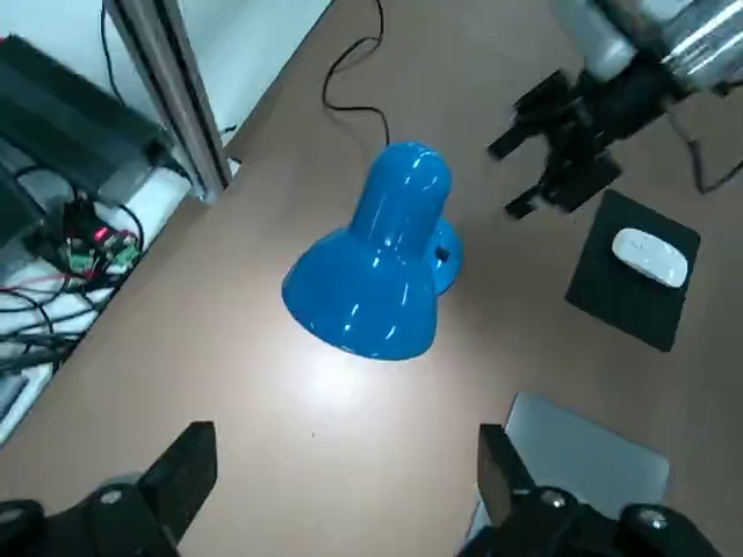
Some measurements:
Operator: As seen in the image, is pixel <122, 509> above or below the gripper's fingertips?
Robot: below
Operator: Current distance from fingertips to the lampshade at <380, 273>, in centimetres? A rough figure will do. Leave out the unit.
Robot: 14
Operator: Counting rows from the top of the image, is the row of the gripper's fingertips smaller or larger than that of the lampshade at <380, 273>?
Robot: larger
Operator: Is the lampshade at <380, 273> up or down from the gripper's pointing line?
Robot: up
